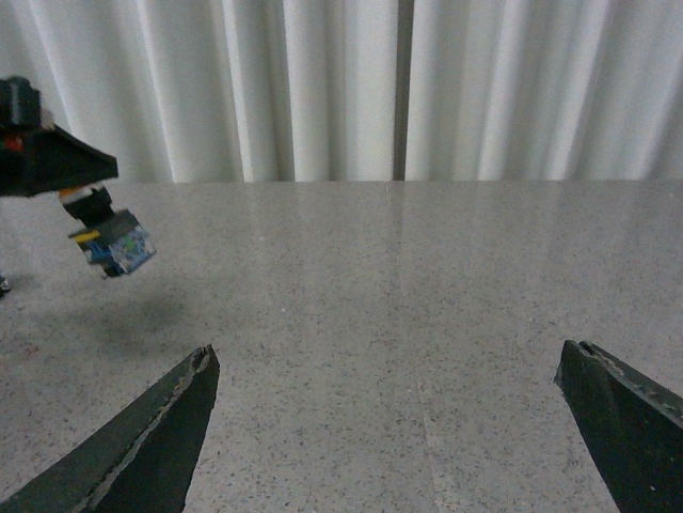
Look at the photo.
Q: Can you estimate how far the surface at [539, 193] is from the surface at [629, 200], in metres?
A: 0.124 metres
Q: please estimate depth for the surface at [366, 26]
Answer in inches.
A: 23.4 inches
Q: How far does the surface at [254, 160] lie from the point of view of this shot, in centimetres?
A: 69.3 centimetres
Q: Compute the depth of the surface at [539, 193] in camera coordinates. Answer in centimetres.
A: 63.7 centimetres
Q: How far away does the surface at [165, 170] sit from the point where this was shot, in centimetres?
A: 73.0 centimetres
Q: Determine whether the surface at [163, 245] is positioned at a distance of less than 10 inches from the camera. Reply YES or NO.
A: NO
